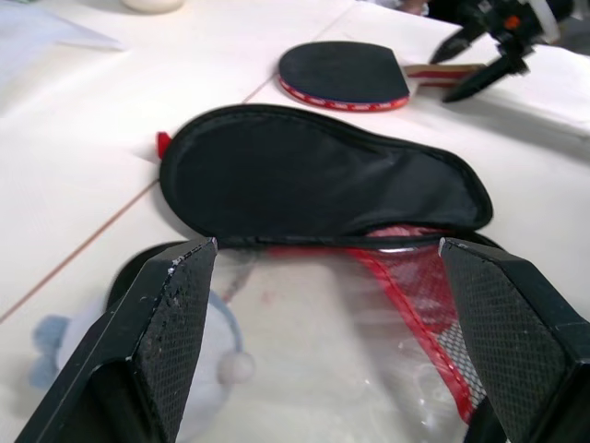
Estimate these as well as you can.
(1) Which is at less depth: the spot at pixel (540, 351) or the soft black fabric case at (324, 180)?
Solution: Should be the spot at pixel (540, 351).
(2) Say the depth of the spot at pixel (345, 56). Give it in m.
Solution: 0.452 m or so.
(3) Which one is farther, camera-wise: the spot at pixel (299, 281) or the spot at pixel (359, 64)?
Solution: The spot at pixel (359, 64) is further.
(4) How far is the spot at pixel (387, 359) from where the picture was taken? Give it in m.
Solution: Depth: 0.217 m.
